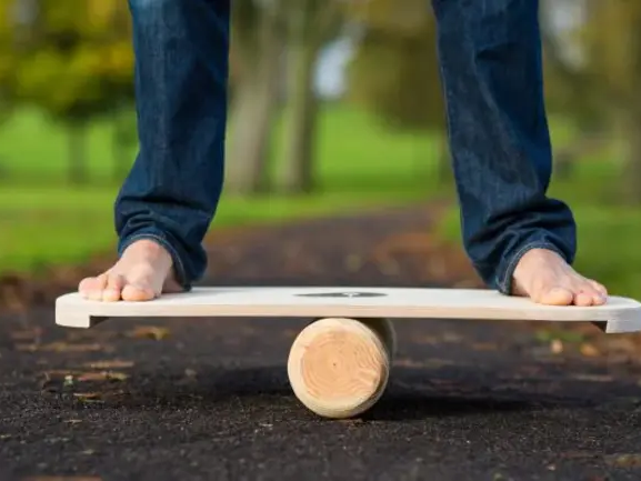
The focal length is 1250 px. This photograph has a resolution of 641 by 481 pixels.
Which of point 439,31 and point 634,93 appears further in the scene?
point 634,93

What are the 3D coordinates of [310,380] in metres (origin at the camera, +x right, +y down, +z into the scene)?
(-0.02, 0.27, 2.42)

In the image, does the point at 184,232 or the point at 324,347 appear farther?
the point at 184,232

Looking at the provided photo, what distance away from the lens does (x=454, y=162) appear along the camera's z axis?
3038 mm

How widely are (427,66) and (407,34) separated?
194 inches

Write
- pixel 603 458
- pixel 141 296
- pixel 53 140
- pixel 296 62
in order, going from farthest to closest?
pixel 53 140 > pixel 296 62 > pixel 141 296 > pixel 603 458

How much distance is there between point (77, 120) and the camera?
1213 inches

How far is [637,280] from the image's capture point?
6.40m

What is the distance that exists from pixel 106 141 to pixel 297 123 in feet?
78.2

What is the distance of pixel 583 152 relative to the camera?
50.4m

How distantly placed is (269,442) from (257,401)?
49cm

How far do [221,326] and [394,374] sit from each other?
1312 mm

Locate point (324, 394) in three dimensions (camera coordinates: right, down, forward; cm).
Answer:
(1, 30, 241)

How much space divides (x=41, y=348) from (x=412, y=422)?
1.52 m

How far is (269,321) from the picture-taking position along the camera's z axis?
463 centimetres

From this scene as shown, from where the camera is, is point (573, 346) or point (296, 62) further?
point (296, 62)

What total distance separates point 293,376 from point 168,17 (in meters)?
0.98

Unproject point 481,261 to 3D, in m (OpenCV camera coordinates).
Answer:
(0.38, 0.05, 2.99)

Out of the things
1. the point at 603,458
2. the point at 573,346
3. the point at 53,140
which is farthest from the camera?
the point at 53,140

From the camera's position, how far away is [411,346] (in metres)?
4.05

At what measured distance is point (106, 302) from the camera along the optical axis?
2.58 metres

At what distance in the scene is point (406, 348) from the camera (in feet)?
13.1

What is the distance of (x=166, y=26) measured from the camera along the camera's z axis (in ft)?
9.69
